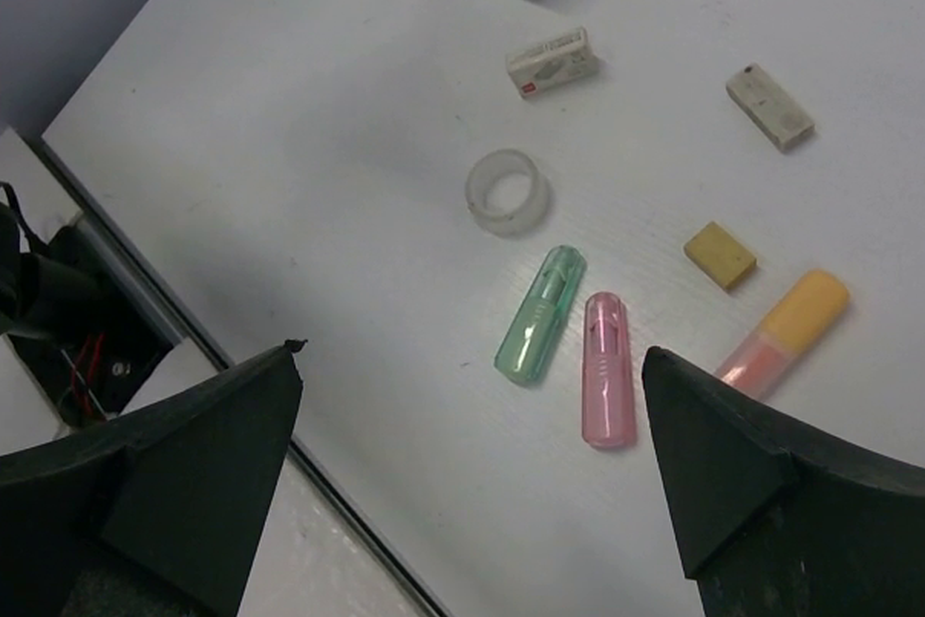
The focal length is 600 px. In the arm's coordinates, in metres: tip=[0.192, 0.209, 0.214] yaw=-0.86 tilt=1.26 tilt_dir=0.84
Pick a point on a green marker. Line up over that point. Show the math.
Green marker: pixel (536, 319)
Where the gripper would land: (618, 442)
Gap right in the image ≈ -0.041 m
Gap up in the image ≈ 0.071 m
Image right, in the arm's axes = (cos(yaw), sin(yaw)) = (cos(-0.86), sin(-0.86)) = (0.652, -0.758)
Image up, in the arm's axes = (-sin(yaw), cos(yaw)) = (0.758, 0.652)
Move = gap right × image right + gap up × image up = -0.041 × (0.652, -0.758) + 0.071 × (0.758, 0.652) = (0.027, 0.077) m
Goal = tip + move = (0.192, 0.209) + (0.027, 0.077) = (0.219, 0.286) m
Length of the move = √(0.027² + 0.077²) = 0.082 m
Lined up before moving (within 0.02 m)? 0.082 ≥ 0.02, so no
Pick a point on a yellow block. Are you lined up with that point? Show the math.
Yellow block: pixel (720, 254)
Where the gripper would land: (618, 442)
Gap right in the image ≈ 0.061 m
Gap up in the image ≈ 0.095 m
Image right, in the arm's axes = (cos(yaw), sin(yaw)) = (cos(-0.86), sin(-0.86)) = (0.652, -0.758)
Image up, in the arm's axes = (-sin(yaw), cos(yaw)) = (0.758, 0.652)
Move = gap right × image right + gap up × image up = 0.061 × (0.652, -0.758) + 0.095 × (0.758, 0.652) = (0.112, 0.016) m
Goal = tip + move = (0.192, 0.209) + (0.112, 0.016) = (0.304, 0.225) m
Length of the move = √(0.112² + 0.016²) = 0.113 m
Lined up (within 0.02 m)? 0.113 ≥ 0.02, so no
